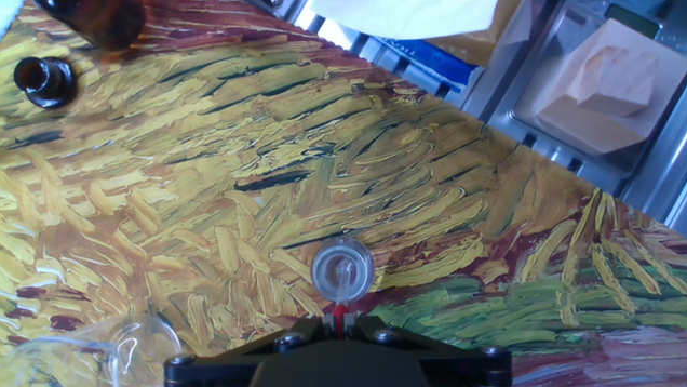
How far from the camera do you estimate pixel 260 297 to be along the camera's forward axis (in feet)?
1.290

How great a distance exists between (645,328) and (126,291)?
0.407 m

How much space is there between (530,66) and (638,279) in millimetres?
185

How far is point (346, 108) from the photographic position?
0.400 m

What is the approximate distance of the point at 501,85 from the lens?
39.3 centimetres

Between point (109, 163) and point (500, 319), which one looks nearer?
point (500, 319)

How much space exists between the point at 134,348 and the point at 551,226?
1.133ft

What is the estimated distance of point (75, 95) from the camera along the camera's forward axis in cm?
41.6

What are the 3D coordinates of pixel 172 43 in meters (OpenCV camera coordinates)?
(-0.145, -0.126, 0.414)

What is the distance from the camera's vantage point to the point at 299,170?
1.310ft

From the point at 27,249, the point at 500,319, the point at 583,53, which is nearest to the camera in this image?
the point at 583,53

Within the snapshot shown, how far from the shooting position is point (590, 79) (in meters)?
0.295

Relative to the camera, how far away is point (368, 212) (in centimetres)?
39.2

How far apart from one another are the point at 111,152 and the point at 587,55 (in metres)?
0.368

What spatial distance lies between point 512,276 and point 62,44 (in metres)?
0.421

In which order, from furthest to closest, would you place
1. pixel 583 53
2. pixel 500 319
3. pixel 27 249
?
pixel 27 249 → pixel 500 319 → pixel 583 53

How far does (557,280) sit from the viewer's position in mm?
378

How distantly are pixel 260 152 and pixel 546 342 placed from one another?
0.269 m

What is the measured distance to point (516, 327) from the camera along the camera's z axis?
378 mm

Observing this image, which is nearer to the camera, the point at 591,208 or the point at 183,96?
the point at 591,208

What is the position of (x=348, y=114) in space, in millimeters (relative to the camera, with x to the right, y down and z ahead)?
(4, -65, 400)

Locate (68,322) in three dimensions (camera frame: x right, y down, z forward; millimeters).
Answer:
(-224, 105, 403)
